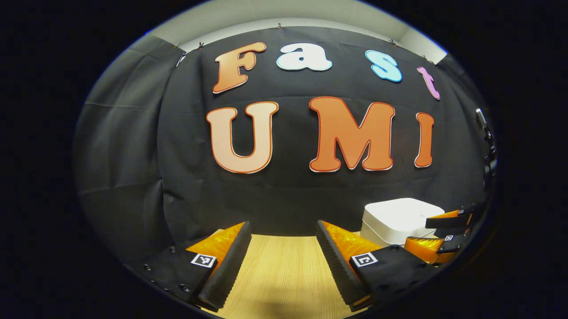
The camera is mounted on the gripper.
**What's the camera's distance to the spot at x=297, y=199?**
52.9 centimeters.

**How far is the spot at x=244, y=104 from where the picture was taken?**
48.4 centimeters.

**How far back from the lens is the spot at x=328, y=253?**
9.1 centimeters.

**what is distance between the spot at x=374, y=130 and the spot at x=297, y=199**
42.4 centimeters.

**What depth does the camera see the spot at x=316, y=262 at?**
41.3 centimeters.

**Next, the distance between the spot at x=328, y=253 and the spot at x=244, y=104.**
54.8 centimeters.

**How far away does the spot at x=374, y=130 sit from the point where this was shot?**
44.9 centimeters.

